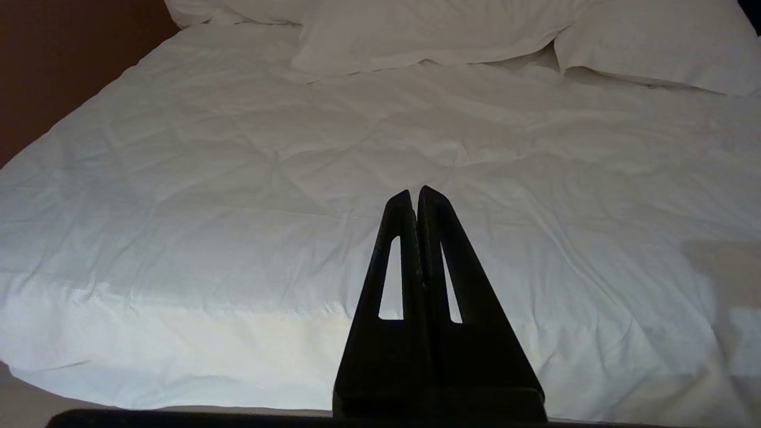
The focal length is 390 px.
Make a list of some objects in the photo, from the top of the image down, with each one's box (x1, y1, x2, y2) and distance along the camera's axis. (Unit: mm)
1. white pillow: [555, 0, 761, 95], 779 mm
2. white pillow: [292, 0, 589, 75], 906 mm

